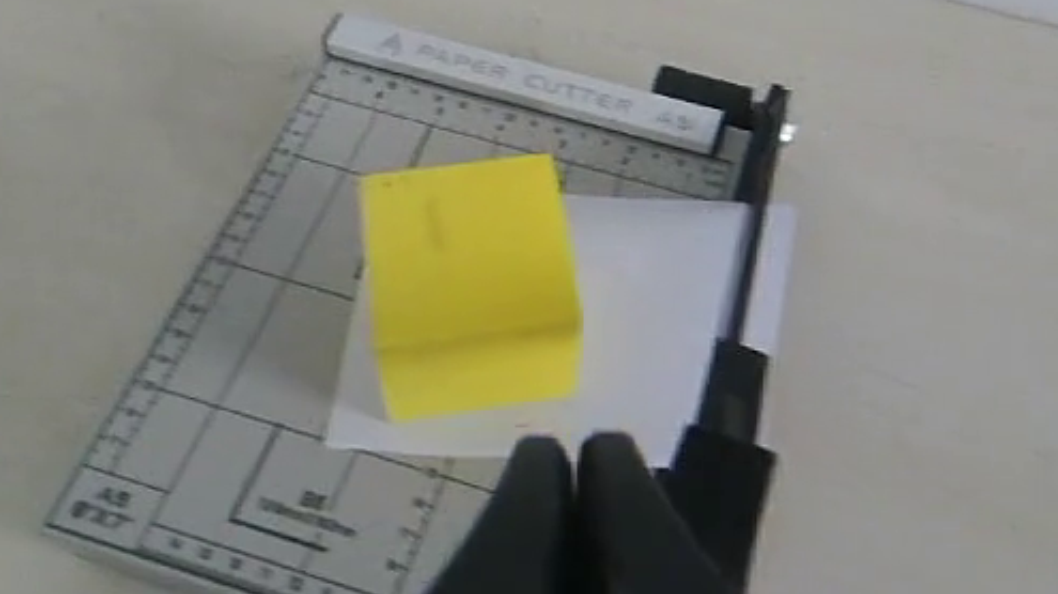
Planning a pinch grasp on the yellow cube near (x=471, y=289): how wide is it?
approximately 5.9 cm
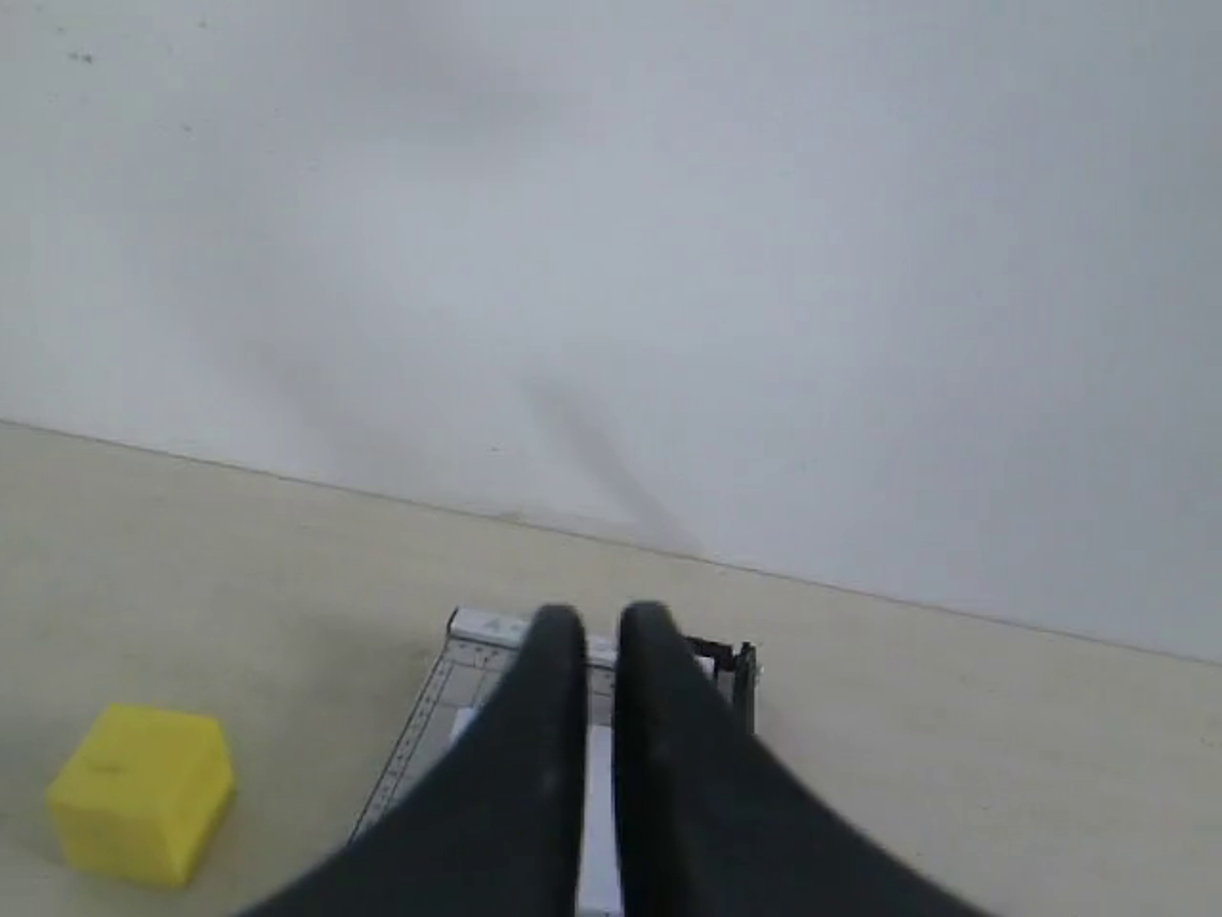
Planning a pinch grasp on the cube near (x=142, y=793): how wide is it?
approximately 8.2 cm
